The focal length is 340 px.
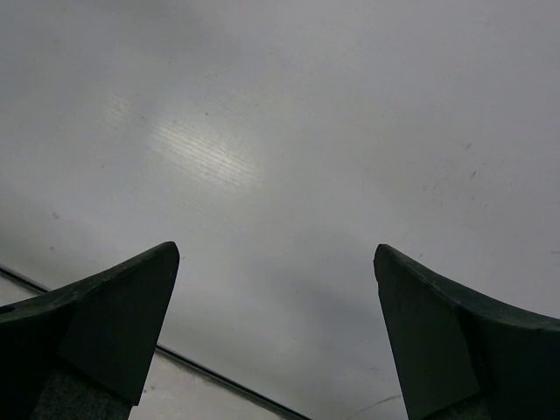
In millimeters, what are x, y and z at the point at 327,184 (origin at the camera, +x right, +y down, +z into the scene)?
(49, -28, 419)

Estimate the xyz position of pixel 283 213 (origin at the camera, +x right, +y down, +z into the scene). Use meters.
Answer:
(-0.005, 0.007, 0.419)

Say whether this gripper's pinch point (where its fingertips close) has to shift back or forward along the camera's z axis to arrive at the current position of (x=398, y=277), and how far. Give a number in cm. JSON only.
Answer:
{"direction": "back", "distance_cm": 3.3}

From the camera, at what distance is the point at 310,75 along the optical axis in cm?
41.6

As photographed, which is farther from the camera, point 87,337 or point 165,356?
point 165,356

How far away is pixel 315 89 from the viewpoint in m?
0.417

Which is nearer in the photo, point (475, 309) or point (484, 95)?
point (475, 309)

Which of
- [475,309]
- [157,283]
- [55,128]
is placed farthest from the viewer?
[55,128]

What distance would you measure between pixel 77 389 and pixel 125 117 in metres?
0.392

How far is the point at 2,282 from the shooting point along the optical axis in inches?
16.11

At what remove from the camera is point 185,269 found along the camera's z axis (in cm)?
41.6

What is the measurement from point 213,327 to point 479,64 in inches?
18.19

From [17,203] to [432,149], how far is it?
511 mm

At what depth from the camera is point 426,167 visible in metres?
0.422

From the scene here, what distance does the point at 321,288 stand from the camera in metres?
0.421

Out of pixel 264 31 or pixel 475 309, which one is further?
pixel 264 31

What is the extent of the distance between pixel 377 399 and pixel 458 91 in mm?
396

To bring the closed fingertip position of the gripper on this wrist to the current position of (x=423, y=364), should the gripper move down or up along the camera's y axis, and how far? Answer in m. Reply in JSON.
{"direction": "down", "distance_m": 0.026}

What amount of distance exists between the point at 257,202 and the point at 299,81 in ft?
0.509

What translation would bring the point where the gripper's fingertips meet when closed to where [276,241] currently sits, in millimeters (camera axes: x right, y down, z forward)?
(-8, 22, 270)

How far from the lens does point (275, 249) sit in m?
0.419

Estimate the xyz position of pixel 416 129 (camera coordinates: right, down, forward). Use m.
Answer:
(0.158, -0.096, 0.421)

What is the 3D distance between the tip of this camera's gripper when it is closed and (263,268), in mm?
276

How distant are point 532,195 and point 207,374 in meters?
0.461

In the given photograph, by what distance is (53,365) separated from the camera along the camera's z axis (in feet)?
0.241

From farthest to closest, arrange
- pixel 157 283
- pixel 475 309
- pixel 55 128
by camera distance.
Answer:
pixel 55 128 → pixel 157 283 → pixel 475 309

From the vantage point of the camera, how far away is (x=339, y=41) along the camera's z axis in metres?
0.417
